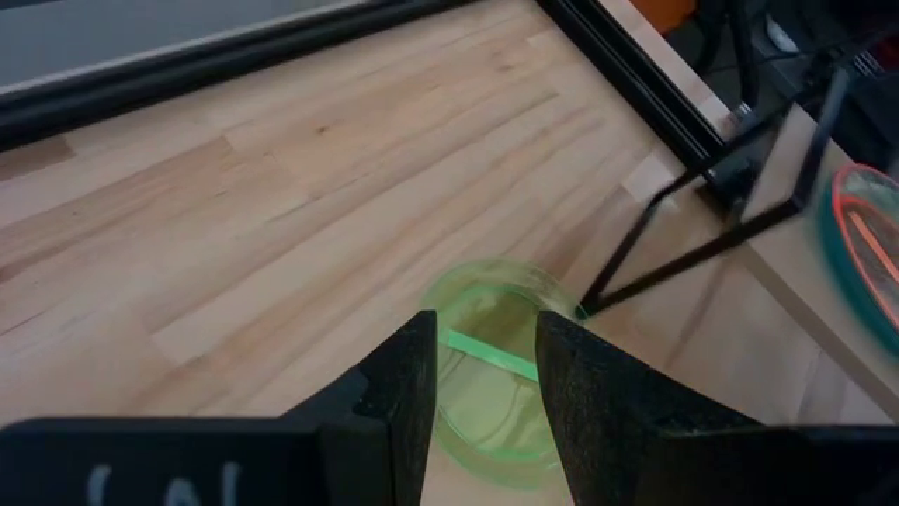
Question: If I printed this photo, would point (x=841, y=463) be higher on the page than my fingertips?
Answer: No.

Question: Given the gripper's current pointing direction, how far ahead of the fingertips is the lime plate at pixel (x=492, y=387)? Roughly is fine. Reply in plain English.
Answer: Moving straight along its axis, the tool tip reaches the level of the lime plate after 0.17 m.

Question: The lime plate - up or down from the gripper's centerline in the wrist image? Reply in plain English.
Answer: Pointing the TCP at the lime plate means moving it in the image down.

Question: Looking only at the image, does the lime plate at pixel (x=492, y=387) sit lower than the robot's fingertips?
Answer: Yes.

